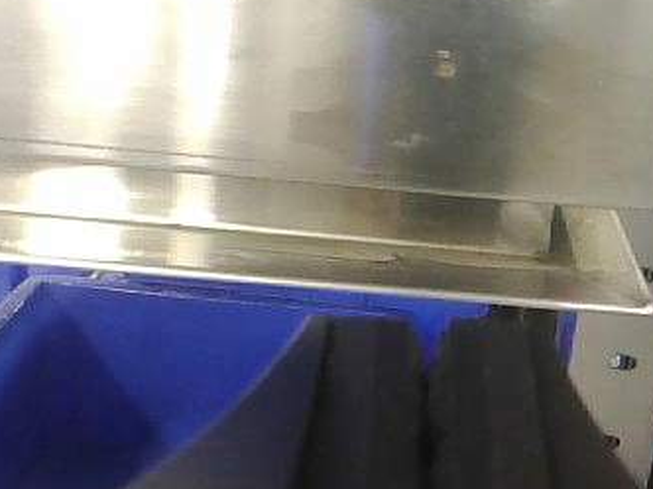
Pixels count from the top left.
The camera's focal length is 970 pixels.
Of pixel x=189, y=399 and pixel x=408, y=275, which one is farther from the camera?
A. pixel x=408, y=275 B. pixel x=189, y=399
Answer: B. pixel x=189, y=399
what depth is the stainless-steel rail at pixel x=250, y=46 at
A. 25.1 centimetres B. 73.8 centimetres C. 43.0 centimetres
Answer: A. 25.1 centimetres
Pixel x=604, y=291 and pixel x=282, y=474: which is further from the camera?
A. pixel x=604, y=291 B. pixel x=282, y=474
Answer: A. pixel x=604, y=291
